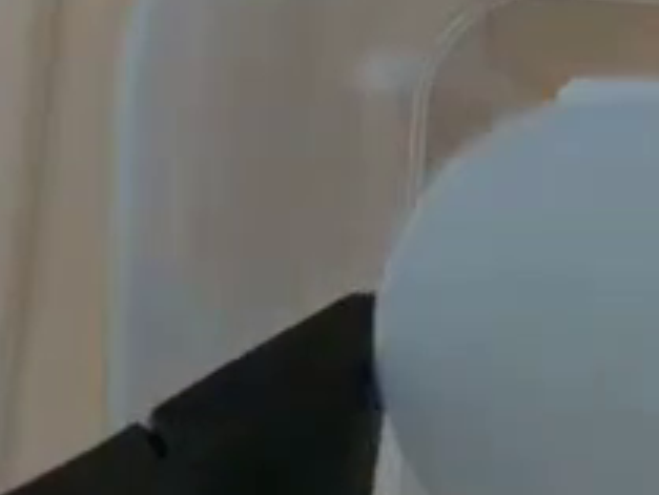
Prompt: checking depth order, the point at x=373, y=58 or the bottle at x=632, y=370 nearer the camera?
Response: bottle at x=632, y=370

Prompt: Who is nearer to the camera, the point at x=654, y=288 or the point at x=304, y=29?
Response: point at x=654, y=288

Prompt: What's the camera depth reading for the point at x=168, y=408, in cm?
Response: 8.4

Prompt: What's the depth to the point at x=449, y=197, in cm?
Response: 8.8

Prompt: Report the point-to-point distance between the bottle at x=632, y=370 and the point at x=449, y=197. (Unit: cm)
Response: 2.2

